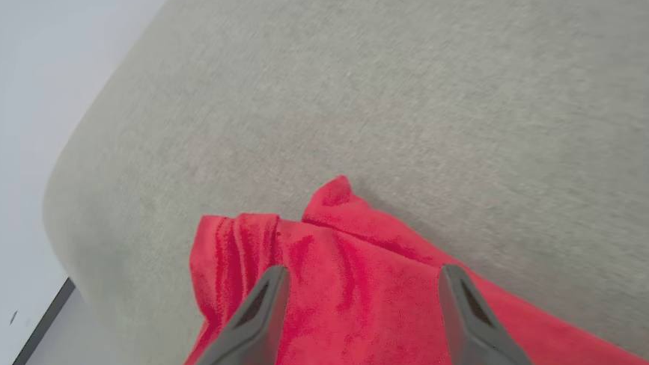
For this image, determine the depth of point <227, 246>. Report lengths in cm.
17.2 cm
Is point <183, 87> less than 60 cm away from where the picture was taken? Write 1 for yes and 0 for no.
1
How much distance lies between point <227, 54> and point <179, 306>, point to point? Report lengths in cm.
24.1 cm
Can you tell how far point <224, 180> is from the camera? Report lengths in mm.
304 mm
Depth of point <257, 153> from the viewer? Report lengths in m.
0.295 m
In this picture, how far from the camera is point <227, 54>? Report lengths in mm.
380 mm
